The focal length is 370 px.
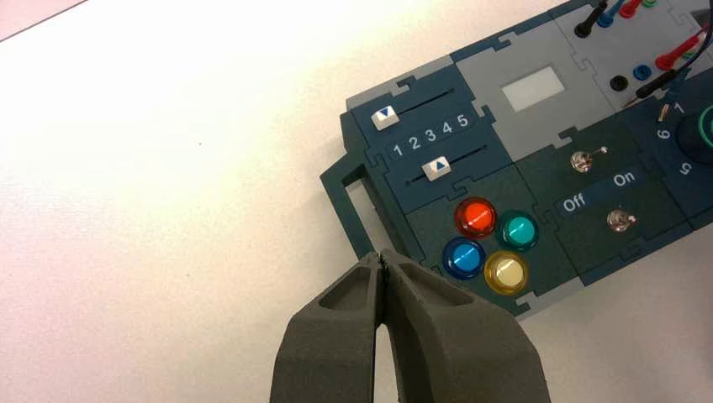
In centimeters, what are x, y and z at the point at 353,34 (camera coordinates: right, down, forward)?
(-0.3, -19.6, 41.8)

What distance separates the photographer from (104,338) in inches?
14.15

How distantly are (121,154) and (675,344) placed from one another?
0.596 meters

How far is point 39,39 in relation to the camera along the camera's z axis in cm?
42.9

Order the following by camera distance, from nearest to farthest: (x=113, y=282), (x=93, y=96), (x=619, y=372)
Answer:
(x=619, y=372)
(x=113, y=282)
(x=93, y=96)

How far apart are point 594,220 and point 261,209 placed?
30.1 cm

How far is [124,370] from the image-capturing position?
353 millimetres

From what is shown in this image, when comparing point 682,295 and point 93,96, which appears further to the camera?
point 93,96

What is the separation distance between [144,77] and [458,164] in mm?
366

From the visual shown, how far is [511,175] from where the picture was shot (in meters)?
0.291

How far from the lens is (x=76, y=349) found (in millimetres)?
358

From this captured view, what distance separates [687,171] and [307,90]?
355 millimetres

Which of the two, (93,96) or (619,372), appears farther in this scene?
(93,96)

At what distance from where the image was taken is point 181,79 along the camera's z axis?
1.356ft

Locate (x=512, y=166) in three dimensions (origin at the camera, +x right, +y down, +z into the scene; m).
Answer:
(0.126, -0.031, 0.293)

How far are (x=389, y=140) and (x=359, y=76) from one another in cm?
14.4

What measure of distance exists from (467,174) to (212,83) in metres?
0.301

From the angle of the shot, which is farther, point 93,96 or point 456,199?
point 93,96

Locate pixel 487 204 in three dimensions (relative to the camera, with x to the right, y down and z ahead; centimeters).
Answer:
(10.2, 0.0, 28.2)

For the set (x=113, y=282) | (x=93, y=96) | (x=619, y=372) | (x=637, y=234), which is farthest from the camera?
(x=93, y=96)

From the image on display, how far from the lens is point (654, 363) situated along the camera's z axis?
342 millimetres

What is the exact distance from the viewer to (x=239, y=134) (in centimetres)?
39.8

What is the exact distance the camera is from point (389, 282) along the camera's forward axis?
12.2 centimetres
